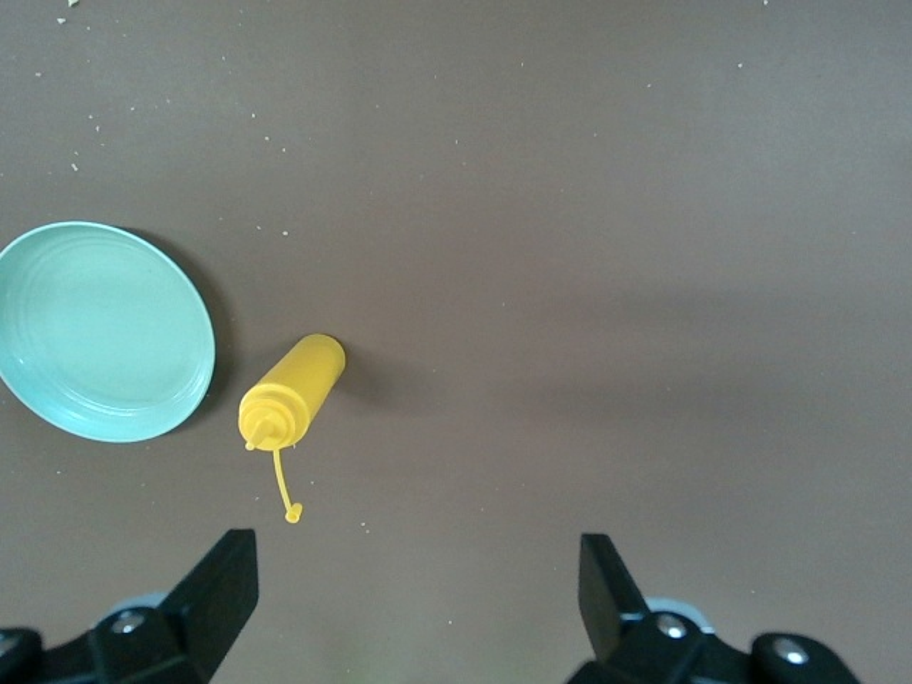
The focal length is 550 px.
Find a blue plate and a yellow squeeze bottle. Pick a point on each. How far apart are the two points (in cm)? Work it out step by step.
Blue plate: at (106, 327), depth ≈ 49.2 cm
Yellow squeeze bottle: at (277, 412), depth ≈ 36.2 cm
Difference across the image ≈ 20.7 cm
Depth difference = 49.2 − 36.2 = 13.0 cm
Total distance = √(difference across the image² + depth difference²) = √(20.7² + 13.0²) = 24.4 cm
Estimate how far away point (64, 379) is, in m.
0.50
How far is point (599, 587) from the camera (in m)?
0.13
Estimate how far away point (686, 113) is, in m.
0.44
